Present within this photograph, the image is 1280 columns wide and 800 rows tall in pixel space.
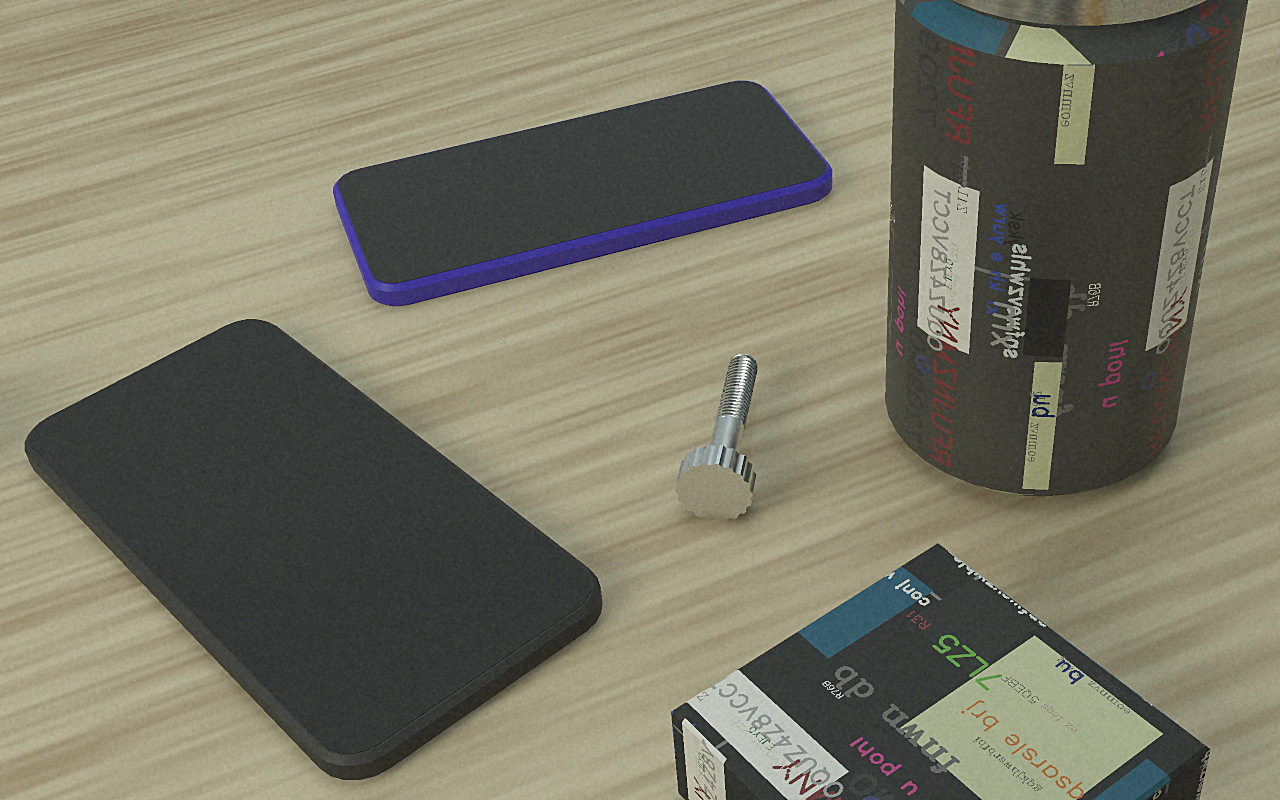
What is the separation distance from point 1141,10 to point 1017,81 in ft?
0.09

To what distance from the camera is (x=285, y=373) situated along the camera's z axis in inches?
18.33

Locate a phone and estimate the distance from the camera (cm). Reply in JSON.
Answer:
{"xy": [575, 191], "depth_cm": 52.6}

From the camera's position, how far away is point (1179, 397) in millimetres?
418

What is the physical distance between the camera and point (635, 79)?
595 millimetres

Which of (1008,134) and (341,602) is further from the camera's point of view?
(341,602)

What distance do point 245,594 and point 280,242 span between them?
0.533ft

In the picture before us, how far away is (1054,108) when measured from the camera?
0.34 m

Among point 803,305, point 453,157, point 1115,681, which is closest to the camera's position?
point 1115,681

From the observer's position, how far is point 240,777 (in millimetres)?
369

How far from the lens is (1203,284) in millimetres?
480

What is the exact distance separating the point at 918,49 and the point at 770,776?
15.4cm

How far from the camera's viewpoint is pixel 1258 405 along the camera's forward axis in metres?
0.44

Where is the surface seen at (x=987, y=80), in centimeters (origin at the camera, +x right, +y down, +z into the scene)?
(7.1, -6.5, 34.7)

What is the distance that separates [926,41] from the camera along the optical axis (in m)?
0.35

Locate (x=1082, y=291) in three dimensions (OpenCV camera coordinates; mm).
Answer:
(97, -24, 372)

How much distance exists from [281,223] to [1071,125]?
0.918 feet

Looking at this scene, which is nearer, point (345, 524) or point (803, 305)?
point (345, 524)
